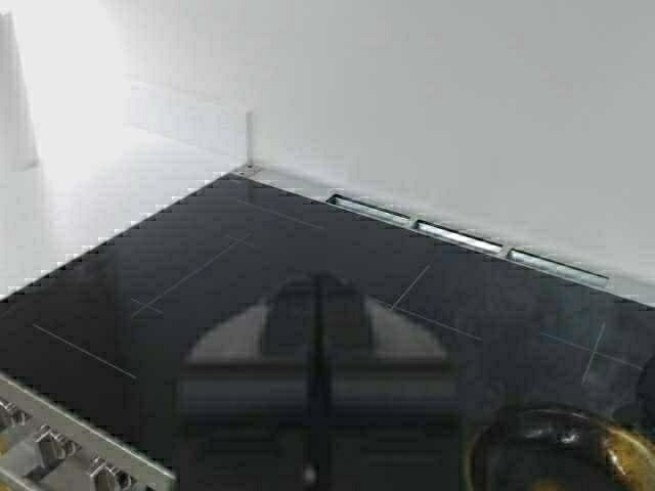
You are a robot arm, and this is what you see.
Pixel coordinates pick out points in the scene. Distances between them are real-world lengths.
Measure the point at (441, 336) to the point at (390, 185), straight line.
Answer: About 271 mm
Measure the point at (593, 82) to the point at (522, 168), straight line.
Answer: About 130 mm
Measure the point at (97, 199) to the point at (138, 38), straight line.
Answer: About 247 mm
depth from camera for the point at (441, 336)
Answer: About 731 mm
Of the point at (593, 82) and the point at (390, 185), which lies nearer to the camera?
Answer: The point at (593, 82)
